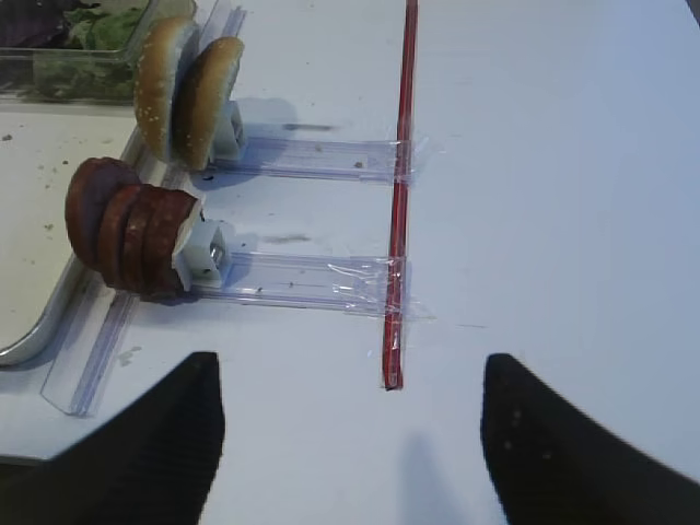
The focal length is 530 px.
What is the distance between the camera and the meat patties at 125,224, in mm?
278 millimeters.
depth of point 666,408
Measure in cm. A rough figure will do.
27 centimeters.
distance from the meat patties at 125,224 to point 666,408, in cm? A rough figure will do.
29 centimeters.
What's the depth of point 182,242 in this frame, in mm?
280 millimeters.
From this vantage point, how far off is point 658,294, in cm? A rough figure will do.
31 centimeters.
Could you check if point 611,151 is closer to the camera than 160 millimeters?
No.
